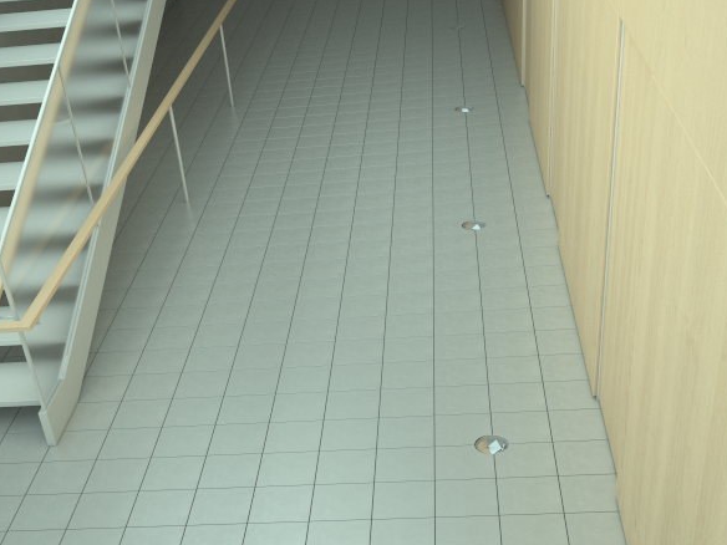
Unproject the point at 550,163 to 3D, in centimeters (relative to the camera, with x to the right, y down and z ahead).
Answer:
(147, -81, 884)

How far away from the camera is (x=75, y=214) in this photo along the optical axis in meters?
7.00

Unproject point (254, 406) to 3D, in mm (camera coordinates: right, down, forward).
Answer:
(-656, 792, 6375)

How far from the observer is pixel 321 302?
7.57 metres

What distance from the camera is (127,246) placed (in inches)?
346

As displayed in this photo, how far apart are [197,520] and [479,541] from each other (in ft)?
4.85

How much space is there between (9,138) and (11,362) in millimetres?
2183

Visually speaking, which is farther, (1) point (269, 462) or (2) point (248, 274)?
(2) point (248, 274)

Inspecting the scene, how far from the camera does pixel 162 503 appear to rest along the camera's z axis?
5534 millimetres

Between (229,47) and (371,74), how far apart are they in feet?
8.12

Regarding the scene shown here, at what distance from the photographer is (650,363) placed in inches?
173

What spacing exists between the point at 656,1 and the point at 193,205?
18.8 feet

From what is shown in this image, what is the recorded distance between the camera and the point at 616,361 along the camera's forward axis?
546 centimetres

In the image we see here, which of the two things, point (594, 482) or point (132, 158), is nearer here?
point (594, 482)

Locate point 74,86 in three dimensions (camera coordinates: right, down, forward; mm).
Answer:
(-1856, -1146, 7257)

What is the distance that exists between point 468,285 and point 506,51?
5.98 metres

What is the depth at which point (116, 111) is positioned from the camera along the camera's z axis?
320 inches

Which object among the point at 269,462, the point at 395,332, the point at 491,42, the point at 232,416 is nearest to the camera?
the point at 269,462

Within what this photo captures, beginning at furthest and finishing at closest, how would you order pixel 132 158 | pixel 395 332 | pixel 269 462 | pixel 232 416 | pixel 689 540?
1. pixel 132 158
2. pixel 395 332
3. pixel 232 416
4. pixel 269 462
5. pixel 689 540

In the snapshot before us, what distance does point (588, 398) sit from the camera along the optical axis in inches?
242

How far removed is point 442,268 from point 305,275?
39.5 inches

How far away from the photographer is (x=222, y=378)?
6.71 m

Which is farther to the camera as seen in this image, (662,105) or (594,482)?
(594,482)
